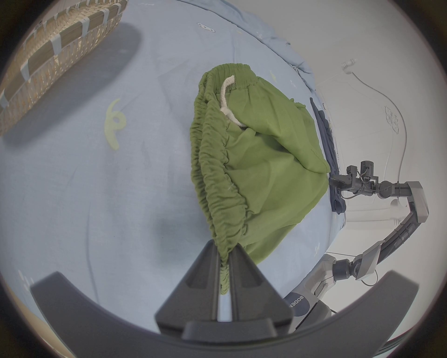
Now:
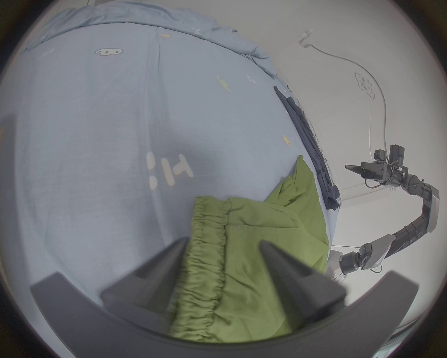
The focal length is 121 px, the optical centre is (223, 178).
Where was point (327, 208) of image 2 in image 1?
[332, 209]
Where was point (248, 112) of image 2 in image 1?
hidden
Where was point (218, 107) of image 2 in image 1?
hidden
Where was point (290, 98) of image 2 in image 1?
[322, 111]
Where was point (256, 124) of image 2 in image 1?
hidden
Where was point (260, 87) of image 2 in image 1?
[298, 92]
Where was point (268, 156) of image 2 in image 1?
hidden
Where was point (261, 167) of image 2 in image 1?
hidden
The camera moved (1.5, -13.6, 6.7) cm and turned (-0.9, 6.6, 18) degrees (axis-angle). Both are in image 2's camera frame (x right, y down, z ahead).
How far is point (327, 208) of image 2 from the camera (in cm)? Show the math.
Same point in image 1: (332, 209)
Lens distortion: too large to triangulate
Depth by eye ~ 38.7 cm
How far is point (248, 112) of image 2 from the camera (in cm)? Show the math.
Same point in image 1: hidden, so can't triangulate
Depth by eye ~ 23.3 cm
